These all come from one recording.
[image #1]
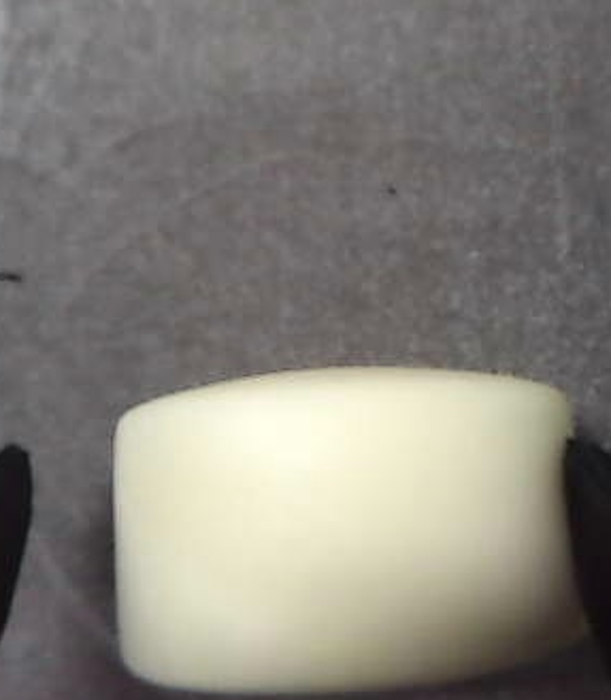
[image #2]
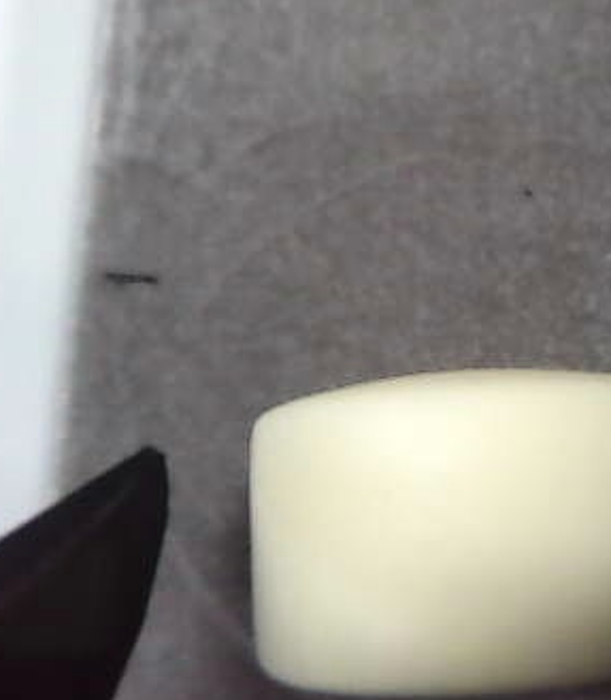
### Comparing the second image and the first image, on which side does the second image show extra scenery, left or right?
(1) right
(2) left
2

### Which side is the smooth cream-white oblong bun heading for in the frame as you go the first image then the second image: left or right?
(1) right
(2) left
1

